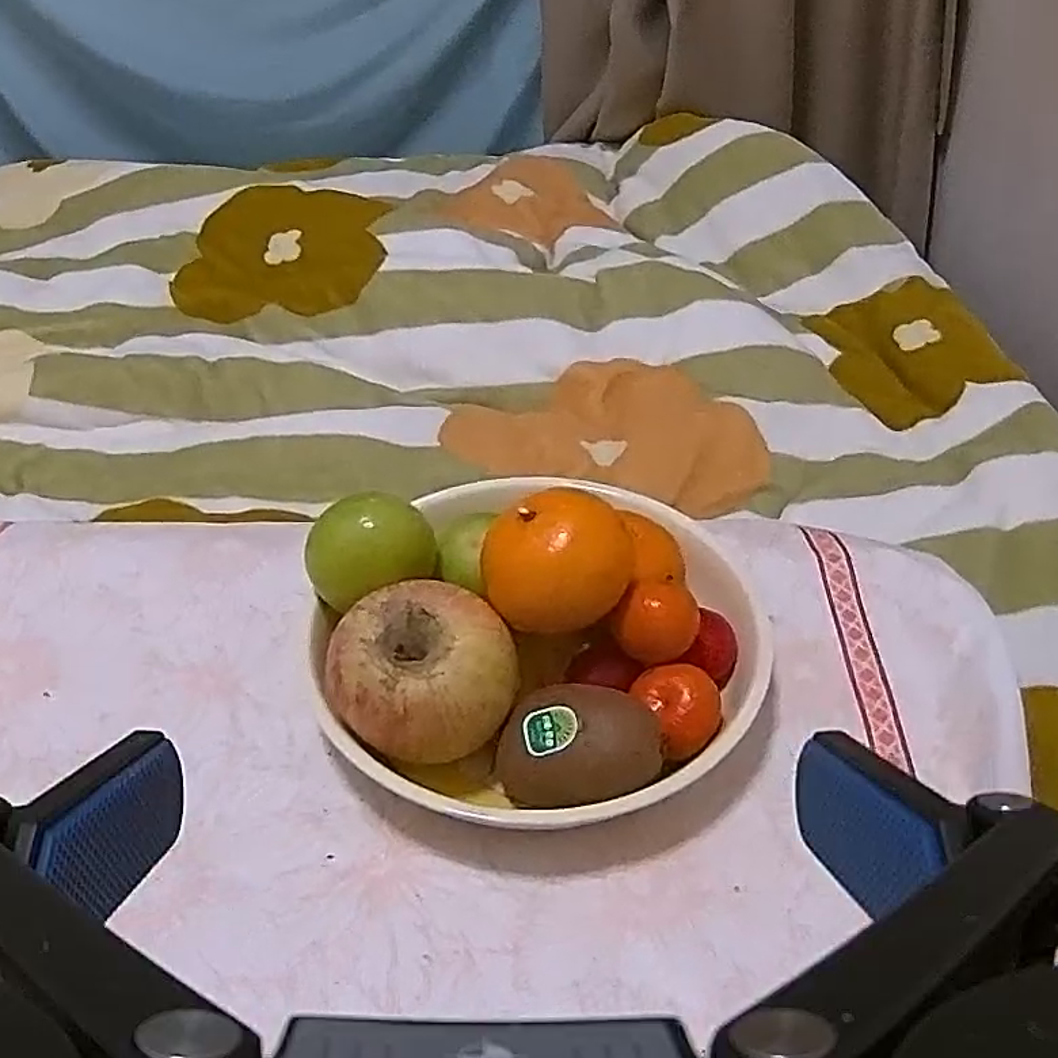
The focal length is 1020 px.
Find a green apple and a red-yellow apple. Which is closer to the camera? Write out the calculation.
Green apple: at (369, 550), depth ≈ 41.7 cm
Red-yellow apple: at (421, 672), depth ≈ 36.6 cm
Depths: 36.6 < 41.7
Closer: red-yellow apple
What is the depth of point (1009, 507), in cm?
72.8
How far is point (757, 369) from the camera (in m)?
0.91
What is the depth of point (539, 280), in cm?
100.2
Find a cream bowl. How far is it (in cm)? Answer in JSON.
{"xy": [739, 715], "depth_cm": 37.9}
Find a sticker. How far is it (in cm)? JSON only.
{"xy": [548, 733], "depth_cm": 36.4}
